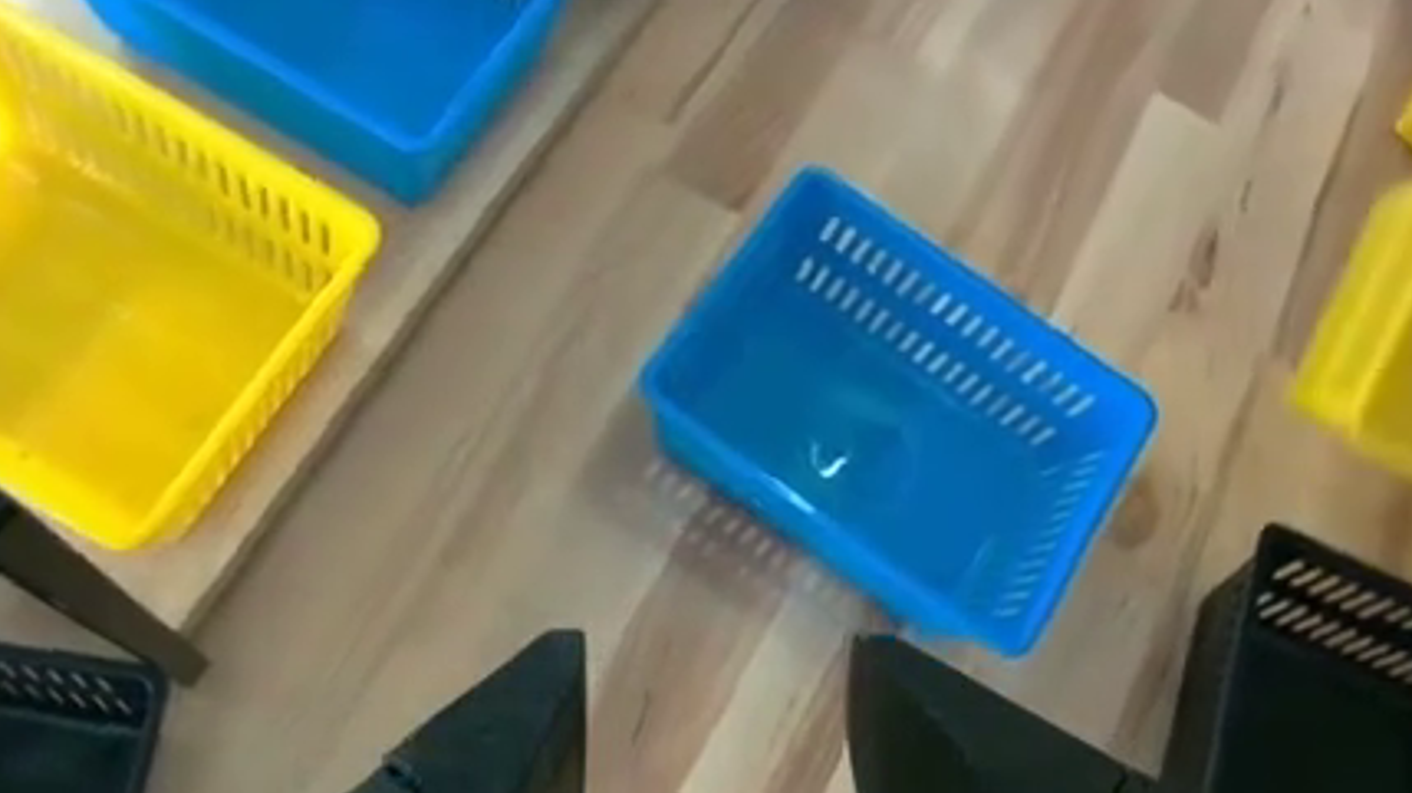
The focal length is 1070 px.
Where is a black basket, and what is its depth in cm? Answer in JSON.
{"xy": [1397, 735], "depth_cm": 41.7}
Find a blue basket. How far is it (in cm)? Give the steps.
Location: (877, 403)
Edge pixels: (810, 548), (992, 285)
Size in pixels = sqrt((992 - 810)^2 + (548 - 285)^2) = 320 px
Actual size ≈ 11.7 cm
Distance = focal length * actual size / size in pixels = 1070 * 11.7 / 320 = 39.1 cm
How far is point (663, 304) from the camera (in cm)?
42.6
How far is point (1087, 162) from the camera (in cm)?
47.9
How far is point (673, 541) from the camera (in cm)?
39.7
